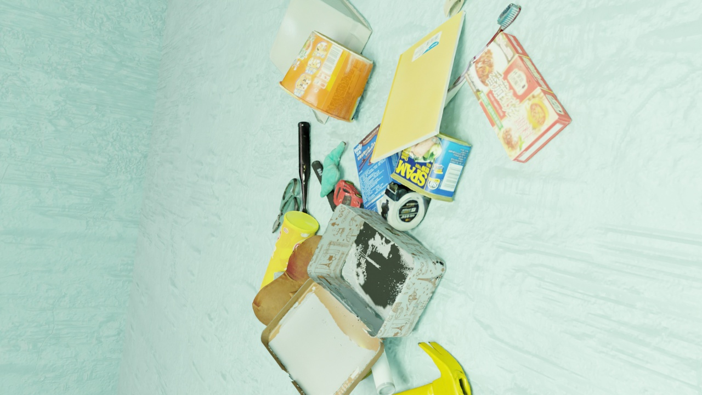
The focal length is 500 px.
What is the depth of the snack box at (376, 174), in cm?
82.2
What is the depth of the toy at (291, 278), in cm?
88.4
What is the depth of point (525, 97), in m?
0.595
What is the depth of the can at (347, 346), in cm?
81.7
